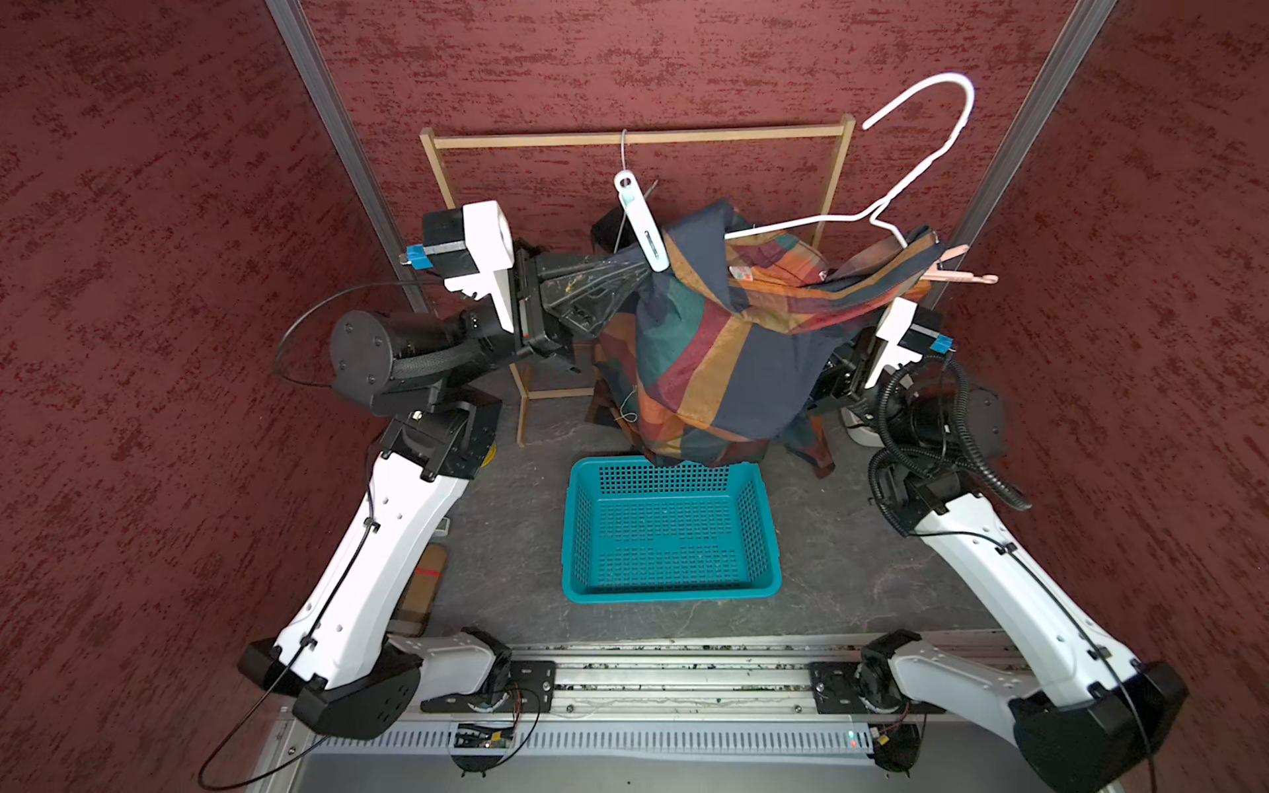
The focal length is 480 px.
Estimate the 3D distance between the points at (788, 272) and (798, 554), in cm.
64.2
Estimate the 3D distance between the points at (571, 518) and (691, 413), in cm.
47.8
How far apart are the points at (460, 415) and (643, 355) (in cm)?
16.1
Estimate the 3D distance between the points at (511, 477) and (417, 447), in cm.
61.8
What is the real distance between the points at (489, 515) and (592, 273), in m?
0.74
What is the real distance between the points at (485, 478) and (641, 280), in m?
0.77
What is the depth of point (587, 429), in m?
1.08
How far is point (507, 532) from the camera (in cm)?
92.3
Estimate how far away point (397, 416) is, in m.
0.41
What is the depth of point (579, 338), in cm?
37.5
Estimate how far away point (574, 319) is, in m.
0.35
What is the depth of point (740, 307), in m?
0.37
